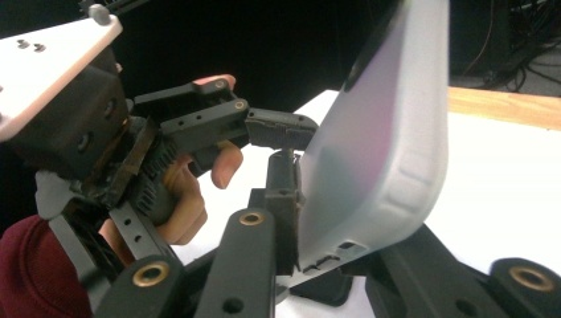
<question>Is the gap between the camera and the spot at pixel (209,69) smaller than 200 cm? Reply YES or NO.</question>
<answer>YES</answer>
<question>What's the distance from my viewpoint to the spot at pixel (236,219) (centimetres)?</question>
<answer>7</answer>
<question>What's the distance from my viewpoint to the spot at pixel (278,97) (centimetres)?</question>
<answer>130</answer>
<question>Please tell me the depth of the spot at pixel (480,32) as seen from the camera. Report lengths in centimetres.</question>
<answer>124</answer>
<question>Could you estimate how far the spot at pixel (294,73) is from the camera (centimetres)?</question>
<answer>132</answer>
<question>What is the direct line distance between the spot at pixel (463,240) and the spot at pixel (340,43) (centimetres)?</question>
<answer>137</answer>
